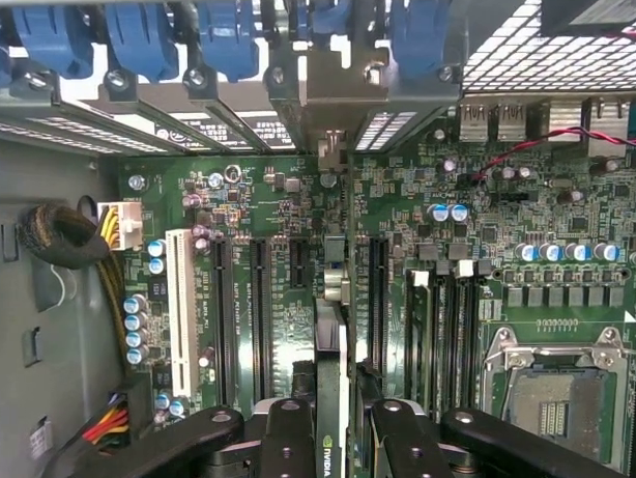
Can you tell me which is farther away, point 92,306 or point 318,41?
point 92,306
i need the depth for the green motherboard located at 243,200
roughly 212 millimeters
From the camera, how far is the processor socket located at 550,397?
roughly 216 millimeters
